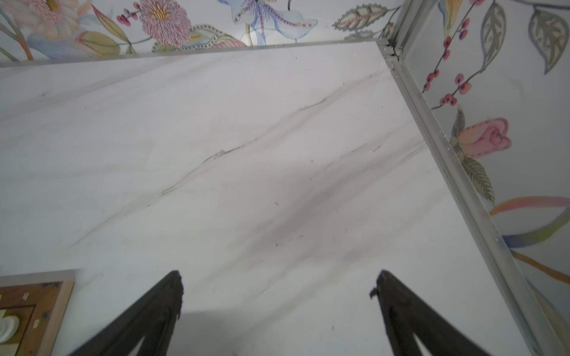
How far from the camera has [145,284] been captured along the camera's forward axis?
20.7 centimetres

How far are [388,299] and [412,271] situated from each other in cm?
16.1

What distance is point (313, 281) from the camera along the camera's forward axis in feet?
0.674

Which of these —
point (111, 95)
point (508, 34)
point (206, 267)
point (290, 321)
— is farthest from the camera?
point (111, 95)

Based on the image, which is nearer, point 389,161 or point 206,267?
point 206,267

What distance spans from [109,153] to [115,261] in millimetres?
146

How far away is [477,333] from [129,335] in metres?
0.276

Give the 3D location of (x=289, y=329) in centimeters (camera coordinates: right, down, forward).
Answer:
(1.0, 14.2, 18.8)

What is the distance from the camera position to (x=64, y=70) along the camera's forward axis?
36.6 centimetres

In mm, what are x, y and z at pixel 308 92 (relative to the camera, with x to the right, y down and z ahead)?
(49, -117, 328)

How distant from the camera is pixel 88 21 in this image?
1.217 ft

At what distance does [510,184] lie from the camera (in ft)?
0.832

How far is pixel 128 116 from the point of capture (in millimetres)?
313

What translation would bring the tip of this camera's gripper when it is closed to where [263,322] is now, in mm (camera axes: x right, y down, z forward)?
(-13, 88, 96)

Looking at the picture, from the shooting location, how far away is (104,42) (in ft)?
1.313

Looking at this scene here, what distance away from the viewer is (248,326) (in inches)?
7.47

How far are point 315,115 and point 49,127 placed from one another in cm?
40.8

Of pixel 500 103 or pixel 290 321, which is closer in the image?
pixel 290 321

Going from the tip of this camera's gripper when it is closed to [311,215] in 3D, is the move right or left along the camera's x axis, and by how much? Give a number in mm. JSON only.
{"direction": "right", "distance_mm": 40}

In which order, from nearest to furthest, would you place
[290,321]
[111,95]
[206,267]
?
[290,321], [206,267], [111,95]

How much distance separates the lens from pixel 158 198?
0.250 metres

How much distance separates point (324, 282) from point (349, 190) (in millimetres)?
104

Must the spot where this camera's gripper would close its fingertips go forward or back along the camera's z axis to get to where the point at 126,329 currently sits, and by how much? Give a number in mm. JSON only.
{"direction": "back", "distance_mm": 32}

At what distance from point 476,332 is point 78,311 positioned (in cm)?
37.9

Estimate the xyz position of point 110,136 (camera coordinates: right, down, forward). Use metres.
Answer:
(-0.248, -0.043, 0.295)

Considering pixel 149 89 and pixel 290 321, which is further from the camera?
pixel 149 89

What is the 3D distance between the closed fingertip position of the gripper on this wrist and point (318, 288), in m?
0.133
